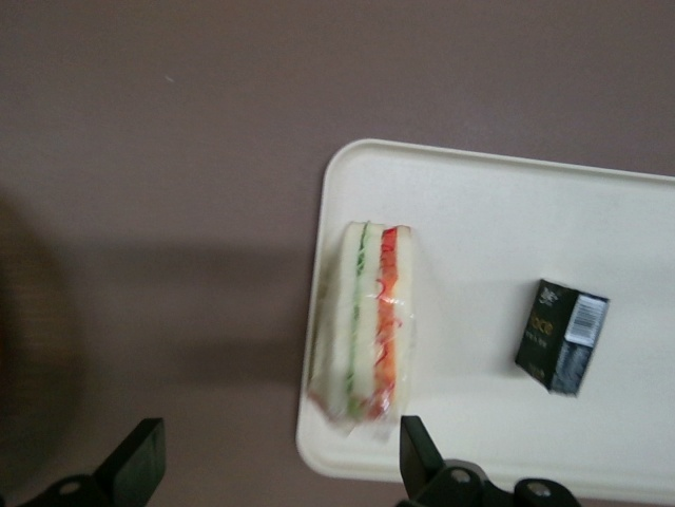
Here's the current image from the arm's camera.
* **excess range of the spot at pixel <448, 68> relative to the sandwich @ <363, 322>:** 6 centimetres
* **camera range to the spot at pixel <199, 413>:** 33 centimetres
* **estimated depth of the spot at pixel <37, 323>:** 32 centimetres
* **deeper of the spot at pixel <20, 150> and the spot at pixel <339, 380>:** the spot at pixel <20, 150>
